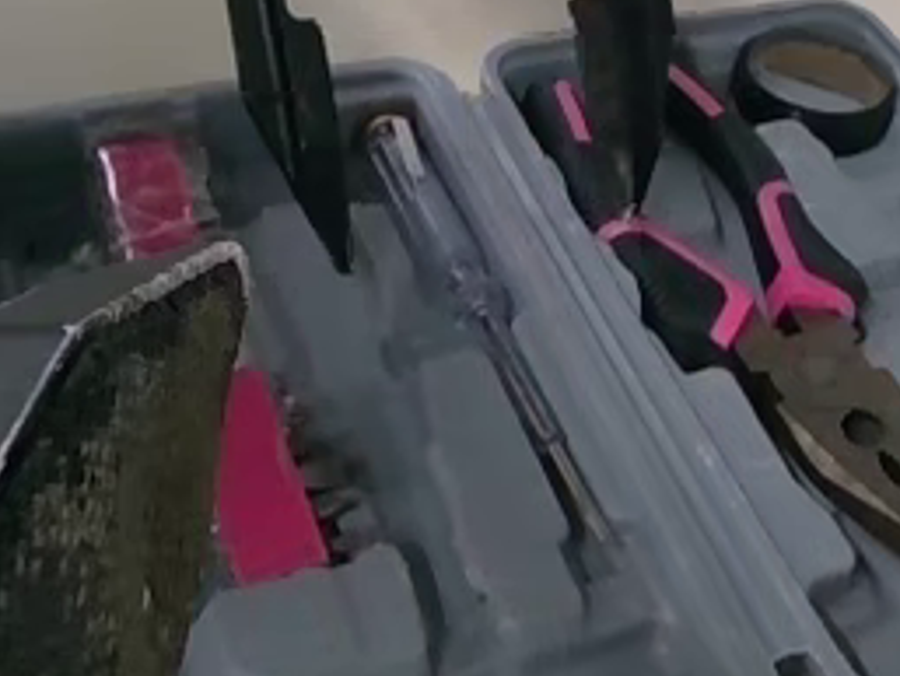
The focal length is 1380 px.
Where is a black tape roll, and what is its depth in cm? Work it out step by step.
Pixel: (807, 78)
Edge pixels: (736, 58), (890, 116)
Size in the image = sqrt((890 - 736)**2 + (116 - 58)**2) = 165 px
Actual size ~ 4.3 cm
Distance from the camera = focal length * actual size / size in the image = 1380 * 4.3 / 165 = 36.0 cm
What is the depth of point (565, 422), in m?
0.267
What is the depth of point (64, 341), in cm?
7.3
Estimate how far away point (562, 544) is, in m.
0.248
